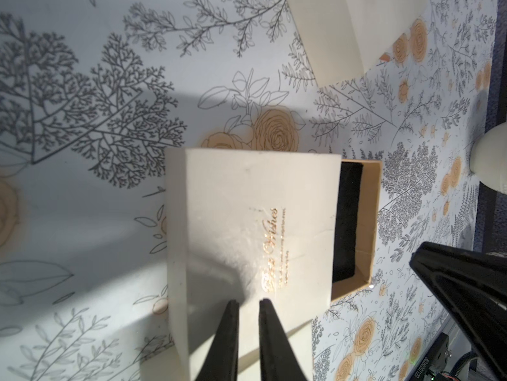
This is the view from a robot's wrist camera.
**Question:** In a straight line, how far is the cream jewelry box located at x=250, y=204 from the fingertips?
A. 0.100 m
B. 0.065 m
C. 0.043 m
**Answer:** C. 0.043 m

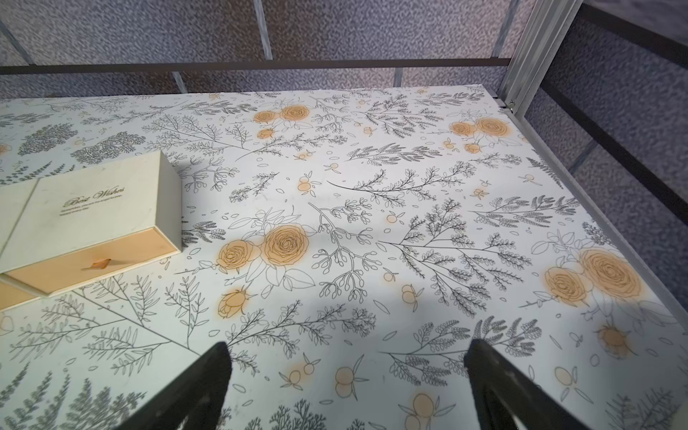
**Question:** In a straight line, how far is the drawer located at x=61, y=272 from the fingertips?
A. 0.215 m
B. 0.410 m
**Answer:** A. 0.215 m

